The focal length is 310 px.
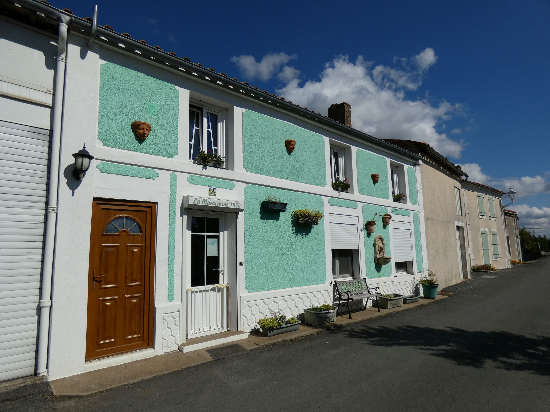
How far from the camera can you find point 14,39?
4617 millimetres

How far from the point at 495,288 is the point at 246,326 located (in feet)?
39.3

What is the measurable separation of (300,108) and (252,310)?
511cm

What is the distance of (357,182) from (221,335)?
6.22 metres

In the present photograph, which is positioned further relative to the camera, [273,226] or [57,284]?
[273,226]

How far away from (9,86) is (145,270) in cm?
334

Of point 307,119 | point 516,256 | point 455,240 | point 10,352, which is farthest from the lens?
point 516,256

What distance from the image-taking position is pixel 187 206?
5.84 metres

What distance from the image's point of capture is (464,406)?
365cm

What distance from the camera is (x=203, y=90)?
6543mm

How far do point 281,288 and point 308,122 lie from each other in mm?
4505

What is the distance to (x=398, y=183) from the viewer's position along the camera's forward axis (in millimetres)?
12375

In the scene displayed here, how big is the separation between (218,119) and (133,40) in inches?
86.5

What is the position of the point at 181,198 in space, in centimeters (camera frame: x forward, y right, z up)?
(586, -175, 14)

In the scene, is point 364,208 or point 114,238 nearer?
point 114,238

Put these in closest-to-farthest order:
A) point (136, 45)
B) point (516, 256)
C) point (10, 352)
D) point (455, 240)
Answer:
point (10, 352) < point (136, 45) < point (455, 240) < point (516, 256)

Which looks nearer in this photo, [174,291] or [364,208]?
[174,291]

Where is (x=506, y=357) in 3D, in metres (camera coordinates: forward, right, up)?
(5.29, 3.90, -2.54)

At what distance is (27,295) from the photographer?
14.3ft

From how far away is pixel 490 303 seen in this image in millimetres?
10109

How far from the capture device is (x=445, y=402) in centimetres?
374

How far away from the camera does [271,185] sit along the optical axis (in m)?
7.36

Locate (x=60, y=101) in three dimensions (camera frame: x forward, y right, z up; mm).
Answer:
(4754, -3245, 1584)
